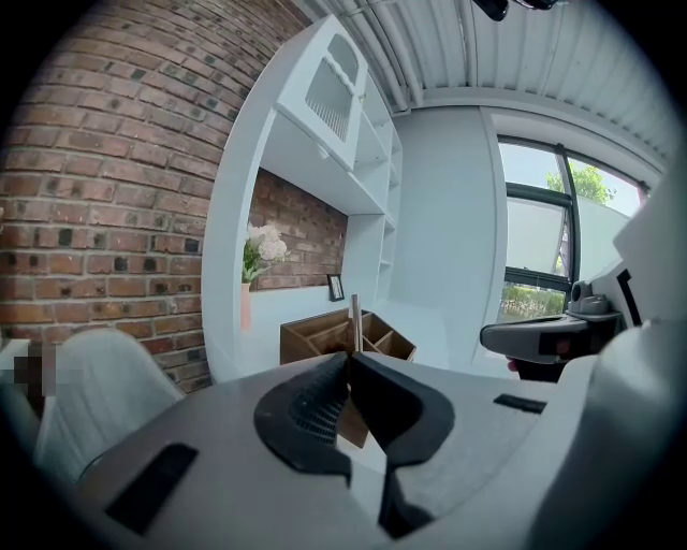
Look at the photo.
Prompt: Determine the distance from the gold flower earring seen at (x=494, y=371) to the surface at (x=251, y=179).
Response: This photo doesn't show any gold flower earring.

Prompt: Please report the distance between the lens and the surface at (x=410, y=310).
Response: Approximately 882 millimetres

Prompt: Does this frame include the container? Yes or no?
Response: Yes

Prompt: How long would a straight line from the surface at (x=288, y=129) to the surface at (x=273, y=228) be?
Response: Approximately 252 millimetres

